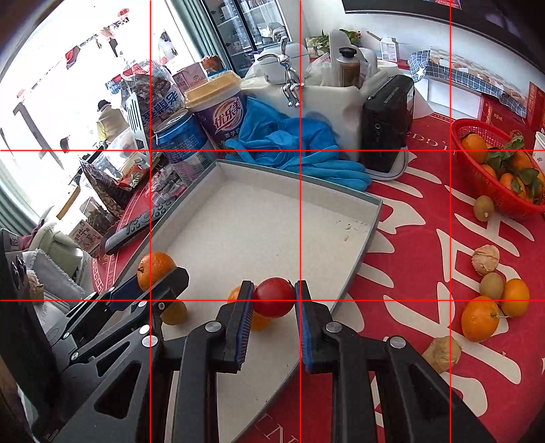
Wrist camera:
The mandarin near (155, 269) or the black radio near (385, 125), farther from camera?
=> The black radio
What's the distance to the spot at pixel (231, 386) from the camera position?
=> 5.2 in
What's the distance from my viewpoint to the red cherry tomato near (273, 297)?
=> 4.2 in
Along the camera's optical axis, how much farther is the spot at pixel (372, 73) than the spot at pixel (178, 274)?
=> 1.4 in
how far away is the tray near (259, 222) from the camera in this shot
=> 8.6 in
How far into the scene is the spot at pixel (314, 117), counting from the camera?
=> 8.2 in
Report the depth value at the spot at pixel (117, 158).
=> 15.3 in
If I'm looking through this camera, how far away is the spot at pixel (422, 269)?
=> 5.7 in
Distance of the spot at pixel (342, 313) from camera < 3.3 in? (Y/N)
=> N
